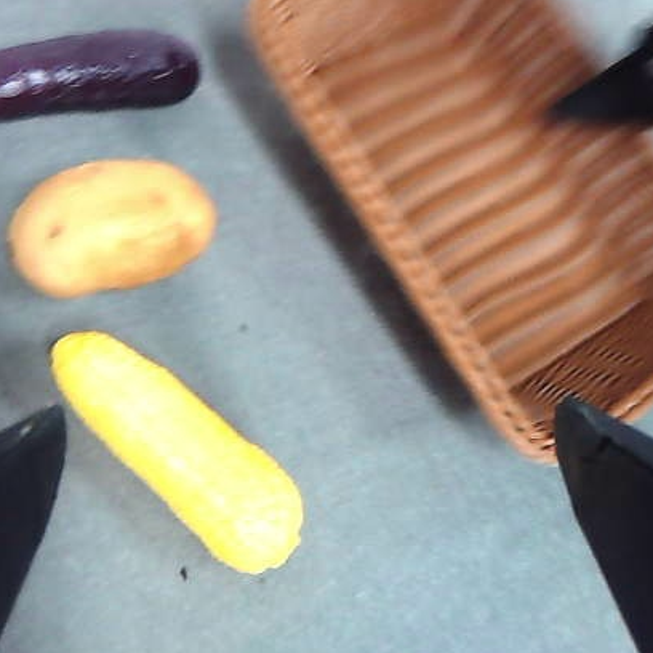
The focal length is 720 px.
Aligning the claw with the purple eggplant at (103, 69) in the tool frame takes 11.1 cm to the left and 4.0 cm up.
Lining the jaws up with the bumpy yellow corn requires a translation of 3.7 cm to the left and 11.2 cm down.
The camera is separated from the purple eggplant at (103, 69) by 38.6 cm.
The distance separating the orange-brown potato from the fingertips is 21.6 cm.
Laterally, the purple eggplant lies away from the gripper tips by 11.1 cm to the left.
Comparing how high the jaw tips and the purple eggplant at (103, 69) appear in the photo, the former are lower.
